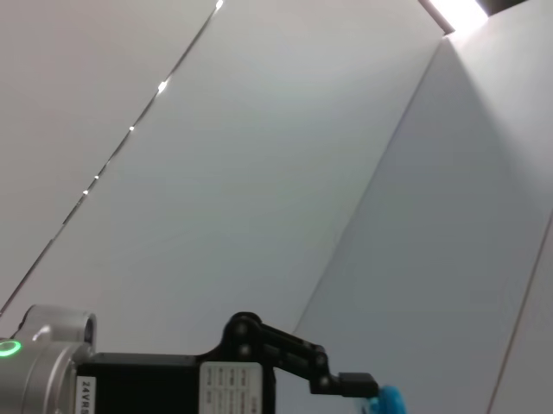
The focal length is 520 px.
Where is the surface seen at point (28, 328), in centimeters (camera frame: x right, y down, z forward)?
(-13.8, 6.5, 28.8)

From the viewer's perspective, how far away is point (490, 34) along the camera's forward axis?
3.134ft

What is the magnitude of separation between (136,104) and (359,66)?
1.366 feet

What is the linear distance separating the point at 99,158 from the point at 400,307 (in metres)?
0.47

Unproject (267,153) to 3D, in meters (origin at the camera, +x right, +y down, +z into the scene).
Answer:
(-0.025, -0.091, 0.874)

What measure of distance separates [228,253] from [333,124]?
0.990 ft

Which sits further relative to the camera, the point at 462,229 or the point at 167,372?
the point at 462,229

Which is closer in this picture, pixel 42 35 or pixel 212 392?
pixel 212 392

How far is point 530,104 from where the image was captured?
0.77 m

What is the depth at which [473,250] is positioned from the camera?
694 mm

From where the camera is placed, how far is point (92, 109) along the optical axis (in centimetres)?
74.2

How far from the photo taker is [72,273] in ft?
2.35

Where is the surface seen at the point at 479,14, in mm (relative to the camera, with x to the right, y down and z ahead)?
(373, -368, 1001)

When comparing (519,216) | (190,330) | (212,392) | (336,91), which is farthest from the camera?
(336,91)

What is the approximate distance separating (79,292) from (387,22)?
72.8cm

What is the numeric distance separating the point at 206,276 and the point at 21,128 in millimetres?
329

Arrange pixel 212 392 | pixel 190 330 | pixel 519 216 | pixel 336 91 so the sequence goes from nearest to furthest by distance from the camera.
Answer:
pixel 212 392
pixel 519 216
pixel 190 330
pixel 336 91

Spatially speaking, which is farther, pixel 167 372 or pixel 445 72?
pixel 445 72

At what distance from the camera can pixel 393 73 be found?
1.00 metres

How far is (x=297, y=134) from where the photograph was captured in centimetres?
90.2

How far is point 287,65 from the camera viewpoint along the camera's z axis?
2.941 ft

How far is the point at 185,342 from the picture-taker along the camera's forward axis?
2.569ft

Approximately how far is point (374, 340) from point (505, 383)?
0.21m
